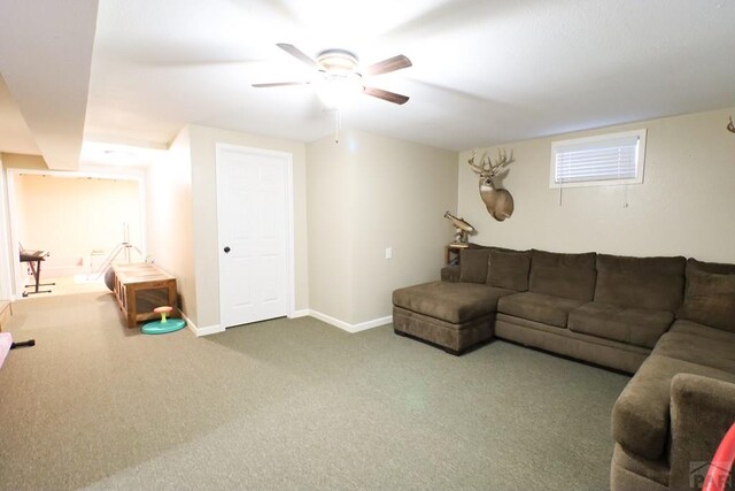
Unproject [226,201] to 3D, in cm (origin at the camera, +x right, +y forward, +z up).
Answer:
(-165, 393, 51)

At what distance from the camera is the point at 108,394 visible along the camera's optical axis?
251cm

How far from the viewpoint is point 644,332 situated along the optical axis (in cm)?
271

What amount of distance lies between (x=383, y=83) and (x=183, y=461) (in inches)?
108

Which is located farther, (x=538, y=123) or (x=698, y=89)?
(x=538, y=123)

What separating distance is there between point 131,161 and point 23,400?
451 cm

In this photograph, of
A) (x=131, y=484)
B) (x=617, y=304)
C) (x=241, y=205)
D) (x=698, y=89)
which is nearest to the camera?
(x=131, y=484)

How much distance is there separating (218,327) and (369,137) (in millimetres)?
2825

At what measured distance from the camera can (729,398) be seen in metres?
1.14

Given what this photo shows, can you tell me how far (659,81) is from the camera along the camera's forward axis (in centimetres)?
244

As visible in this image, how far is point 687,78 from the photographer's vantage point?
2396 millimetres

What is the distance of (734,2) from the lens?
1554 millimetres

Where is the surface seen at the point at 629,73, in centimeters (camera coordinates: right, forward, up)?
(181, 231, 119)

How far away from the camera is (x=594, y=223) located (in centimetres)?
377

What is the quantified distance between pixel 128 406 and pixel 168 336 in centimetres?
149

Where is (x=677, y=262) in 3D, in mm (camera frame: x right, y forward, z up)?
(2873, 3109, -160)

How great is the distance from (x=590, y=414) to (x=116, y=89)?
4221mm

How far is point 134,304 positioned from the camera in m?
4.04

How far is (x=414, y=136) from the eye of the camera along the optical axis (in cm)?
407

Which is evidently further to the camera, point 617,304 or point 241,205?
point 241,205

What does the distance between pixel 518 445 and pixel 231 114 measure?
3544mm

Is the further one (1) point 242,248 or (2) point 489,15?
(1) point 242,248

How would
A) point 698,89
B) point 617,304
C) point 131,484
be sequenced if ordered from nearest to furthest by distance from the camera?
point 131,484
point 698,89
point 617,304
